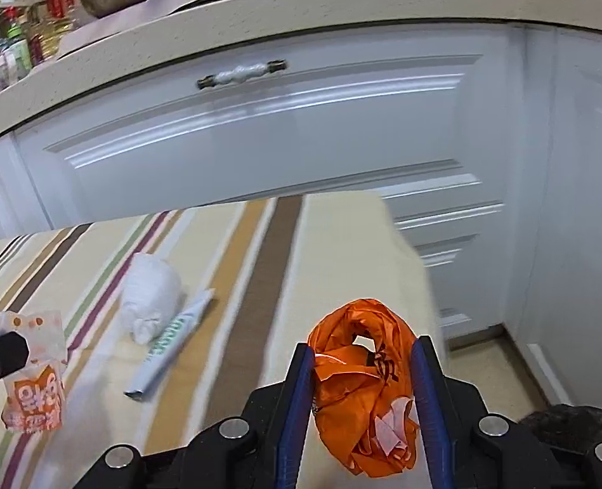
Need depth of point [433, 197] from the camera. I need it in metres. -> 0.609 metres.
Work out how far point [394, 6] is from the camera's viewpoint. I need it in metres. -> 0.426 metres.
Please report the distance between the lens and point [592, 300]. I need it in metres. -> 0.441 metres.
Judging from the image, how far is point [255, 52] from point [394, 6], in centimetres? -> 18.9 centimetres.
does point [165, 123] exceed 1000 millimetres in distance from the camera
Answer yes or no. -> No.
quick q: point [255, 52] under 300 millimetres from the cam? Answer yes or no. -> No.
